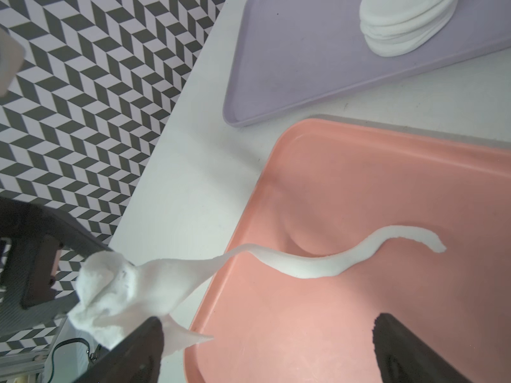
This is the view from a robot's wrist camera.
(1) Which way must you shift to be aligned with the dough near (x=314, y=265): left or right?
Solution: right
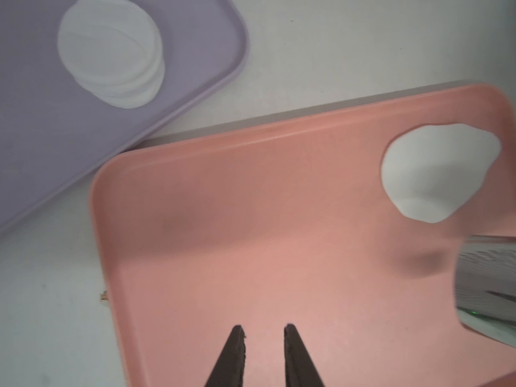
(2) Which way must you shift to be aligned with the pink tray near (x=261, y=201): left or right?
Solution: right
